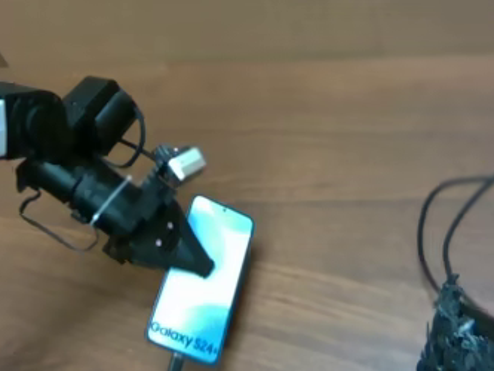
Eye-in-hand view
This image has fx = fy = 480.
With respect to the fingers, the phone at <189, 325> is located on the left.
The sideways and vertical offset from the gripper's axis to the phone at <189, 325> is 1.1 centimetres left and 27.1 centimetres down.
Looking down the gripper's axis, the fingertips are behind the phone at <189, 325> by 27.1 centimetres.
